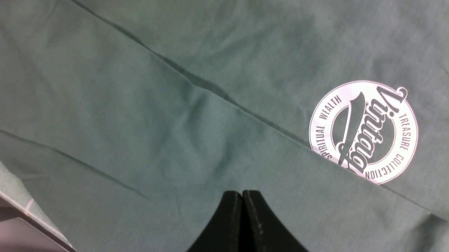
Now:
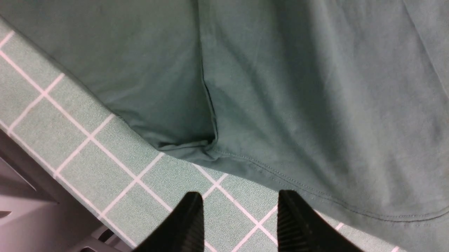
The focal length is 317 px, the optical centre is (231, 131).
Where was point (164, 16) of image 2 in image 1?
[140, 79]
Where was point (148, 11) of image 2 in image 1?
[125, 78]
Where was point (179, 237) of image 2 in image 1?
on the gripper
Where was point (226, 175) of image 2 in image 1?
hidden
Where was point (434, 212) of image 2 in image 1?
out of view
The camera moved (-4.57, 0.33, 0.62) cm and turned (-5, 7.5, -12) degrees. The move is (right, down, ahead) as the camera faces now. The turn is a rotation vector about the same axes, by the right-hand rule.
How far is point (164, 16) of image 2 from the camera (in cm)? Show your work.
Same point in image 1: (140, 79)
Lens distortion: small
With the camera's turn undone = (140, 79) rotated by (5, -7.5, 12) degrees = (108, 23)
Disparity in x = 108 − 164 = -56 px
Pixels from centre = 108 − 231 = -123 px
Depth = (focal length × move right − pixels from centre × move ahead) ÷ disparity = (317 × (-4.57) − (-123) × 0.62) ÷ (-56) = (-1448.69 − (-76.26)) ÷ (-56) = -1372.43 ÷ (-56) = 24.5 cm
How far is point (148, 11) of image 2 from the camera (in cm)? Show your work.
Same point in image 1: (125, 78)
Lens distortion: small
With the camera's turn undone = (125, 78) rotated by (5, -7.5, 12) degrees = (91, 18)
Disparity in x = 91 − 148 = -57 px
Pixels from centre = 91 − 231 = -140 px
Depth = (focal length × move right − pixels from centre × move ahead) ÷ disparity = (317 × (-4.57) − (-140) × 0.62) ÷ (-57) = (-1448.69 − (-86.8)) ÷ (-57) = -1361.89 ÷ (-57) = 23.9 cm
